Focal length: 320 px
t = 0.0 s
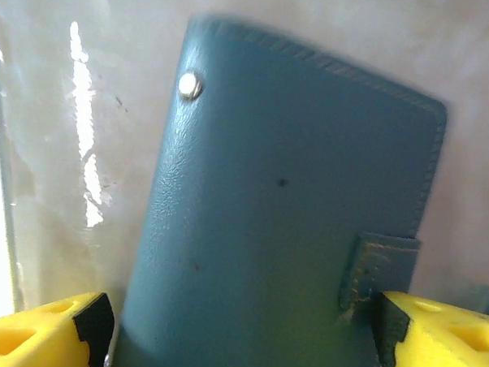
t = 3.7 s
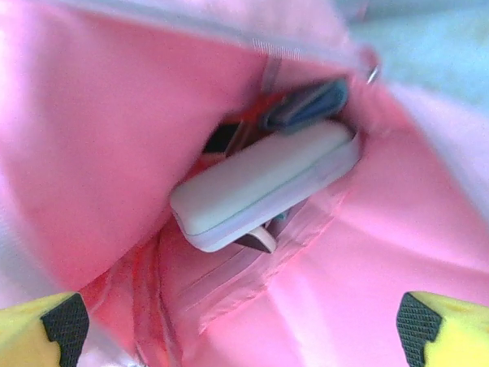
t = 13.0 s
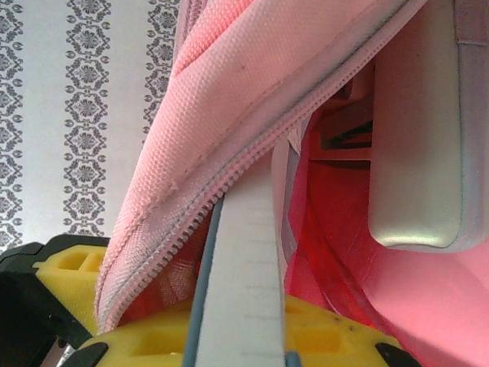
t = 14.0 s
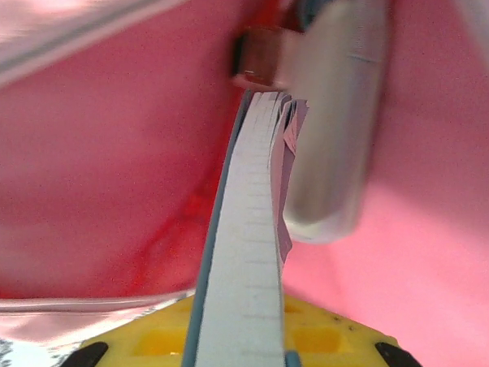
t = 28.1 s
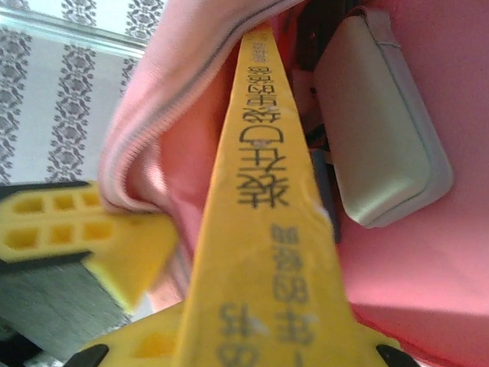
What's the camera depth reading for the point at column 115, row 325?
It's about 12.2 cm away.

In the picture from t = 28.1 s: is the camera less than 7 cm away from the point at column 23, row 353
nope

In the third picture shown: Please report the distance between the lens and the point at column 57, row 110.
The point at column 57, row 110 sits about 55.9 cm away.

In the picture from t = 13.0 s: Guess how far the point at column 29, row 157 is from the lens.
Somewhere near 55.0 cm.

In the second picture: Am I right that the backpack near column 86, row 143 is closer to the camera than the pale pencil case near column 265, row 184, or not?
yep

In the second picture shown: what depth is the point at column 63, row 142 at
It's roughly 18.5 cm from the lens.

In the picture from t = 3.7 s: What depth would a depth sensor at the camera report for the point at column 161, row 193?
The point at column 161, row 193 sits about 28.4 cm away.

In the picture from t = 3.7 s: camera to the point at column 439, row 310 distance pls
The point at column 439, row 310 sits about 7.5 cm away.

